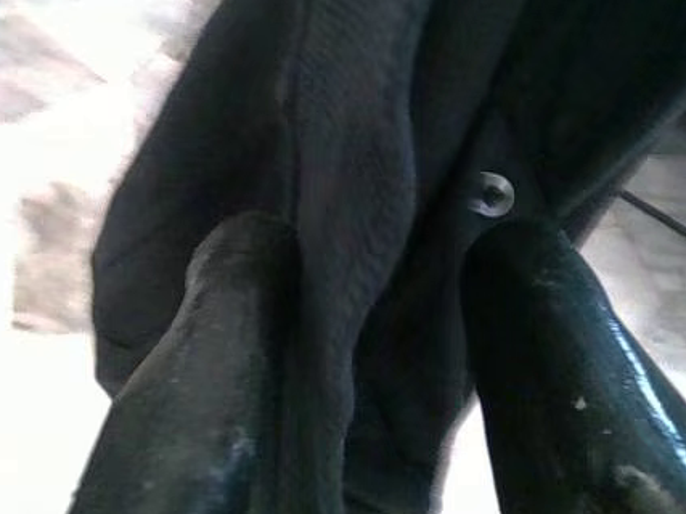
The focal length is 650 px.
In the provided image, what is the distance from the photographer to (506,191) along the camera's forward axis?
0.318ft

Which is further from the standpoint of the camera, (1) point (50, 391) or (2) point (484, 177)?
(1) point (50, 391)

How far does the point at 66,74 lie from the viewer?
3.379 feet

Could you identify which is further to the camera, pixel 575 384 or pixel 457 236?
pixel 457 236

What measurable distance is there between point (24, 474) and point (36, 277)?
25.5 cm

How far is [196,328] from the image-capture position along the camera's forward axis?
0.219 ft

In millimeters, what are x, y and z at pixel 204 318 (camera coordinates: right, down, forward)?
(-14, 7, 68)

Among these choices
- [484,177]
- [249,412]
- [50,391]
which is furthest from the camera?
[50,391]

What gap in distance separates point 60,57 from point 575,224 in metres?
1.12

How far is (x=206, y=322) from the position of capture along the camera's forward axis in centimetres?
6.7

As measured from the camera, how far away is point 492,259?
0.09 m

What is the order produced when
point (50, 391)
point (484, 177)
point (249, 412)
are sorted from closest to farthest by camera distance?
point (249, 412)
point (484, 177)
point (50, 391)

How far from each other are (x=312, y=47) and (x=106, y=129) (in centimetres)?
99.0

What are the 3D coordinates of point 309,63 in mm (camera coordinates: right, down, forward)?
(-4, -24, 78)

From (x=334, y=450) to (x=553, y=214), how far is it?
48 millimetres

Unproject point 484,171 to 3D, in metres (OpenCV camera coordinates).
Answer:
(0.021, -0.013, 0.097)

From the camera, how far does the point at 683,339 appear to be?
960 mm

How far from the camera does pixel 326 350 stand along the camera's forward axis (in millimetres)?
83

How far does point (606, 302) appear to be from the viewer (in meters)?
0.07

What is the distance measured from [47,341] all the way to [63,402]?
0.279 ft

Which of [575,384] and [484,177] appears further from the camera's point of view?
[484,177]

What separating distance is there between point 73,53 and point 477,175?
1.12 metres

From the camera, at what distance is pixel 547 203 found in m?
0.10
